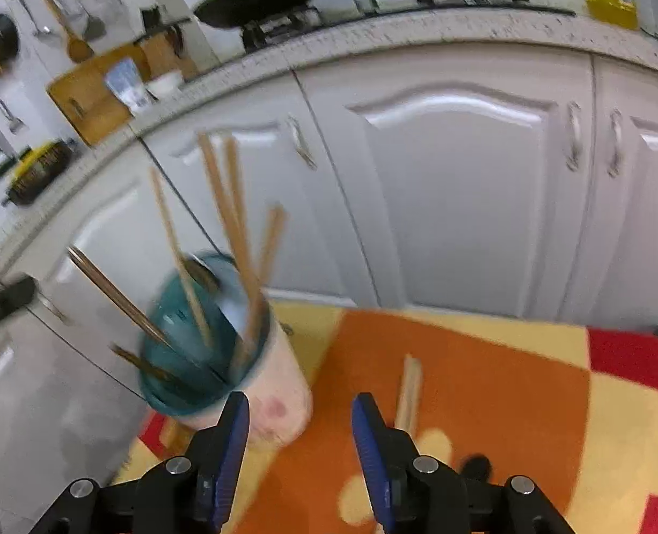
[request] From where the camera is, is the orange-and-yellow cloth at (496,367) the more distant one compared to pixel (444,324)?
(A) No (B) Yes
[reply] (A)
[request] distance camera pixel (258,194)
(A) 70.1 centimetres (B) 36.6 centimetres
[reply] (A)
[request] How far away from the viewer does pixel (289,177) sit?
(A) 23.3 centimetres (B) 63.5 centimetres (C) 38.5 centimetres
[reply] (B)
